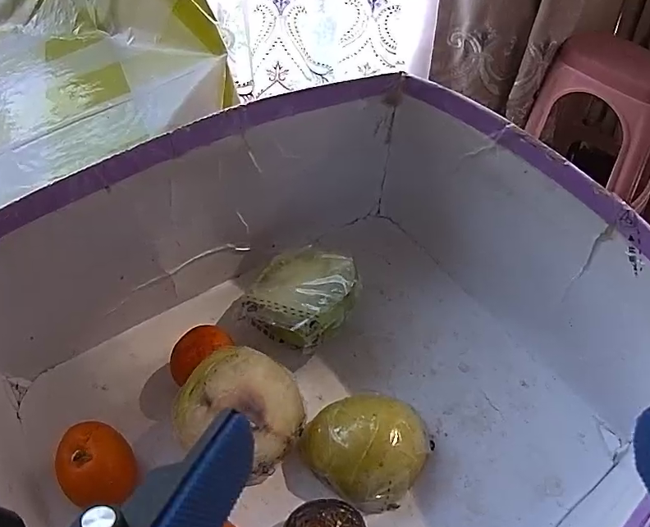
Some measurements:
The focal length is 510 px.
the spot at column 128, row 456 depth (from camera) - 0.23 meters.
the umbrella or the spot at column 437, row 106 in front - Not visible.
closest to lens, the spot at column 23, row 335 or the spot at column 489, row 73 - The spot at column 23, row 335.
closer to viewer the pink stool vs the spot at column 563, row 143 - The pink stool.
